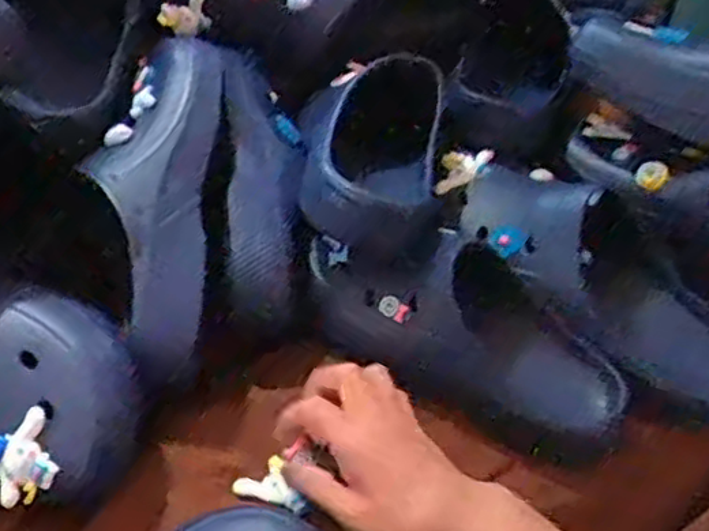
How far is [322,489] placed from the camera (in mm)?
507

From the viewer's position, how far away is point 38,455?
0.468m

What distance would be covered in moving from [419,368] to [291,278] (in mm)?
107

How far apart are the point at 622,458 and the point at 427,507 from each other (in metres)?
0.175

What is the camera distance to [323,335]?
23.05 inches

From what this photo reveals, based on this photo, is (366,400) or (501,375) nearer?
(366,400)

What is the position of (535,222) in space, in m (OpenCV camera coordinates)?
(0.139, -0.033, 0.655)

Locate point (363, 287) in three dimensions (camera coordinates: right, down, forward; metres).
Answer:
(0.006, 0.016, 0.613)

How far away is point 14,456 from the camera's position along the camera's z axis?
468 mm

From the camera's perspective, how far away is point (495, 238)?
0.635 metres

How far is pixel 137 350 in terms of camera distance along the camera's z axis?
0.541m

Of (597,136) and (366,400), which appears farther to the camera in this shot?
(597,136)

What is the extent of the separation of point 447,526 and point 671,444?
19.8 centimetres

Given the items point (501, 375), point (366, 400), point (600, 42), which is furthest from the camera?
point (600, 42)

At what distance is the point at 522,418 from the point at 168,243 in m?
0.264

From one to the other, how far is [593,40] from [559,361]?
30.9 centimetres

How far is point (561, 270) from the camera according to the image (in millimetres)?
620

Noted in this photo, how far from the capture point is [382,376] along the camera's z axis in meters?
0.547

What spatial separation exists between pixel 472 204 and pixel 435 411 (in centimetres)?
18.4

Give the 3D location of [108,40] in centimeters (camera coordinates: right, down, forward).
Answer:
(-18.0, -16.5, 62.3)

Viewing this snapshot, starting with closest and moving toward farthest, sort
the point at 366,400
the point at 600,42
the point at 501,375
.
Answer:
the point at 366,400 → the point at 501,375 → the point at 600,42

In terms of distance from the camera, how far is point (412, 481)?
0.485 meters
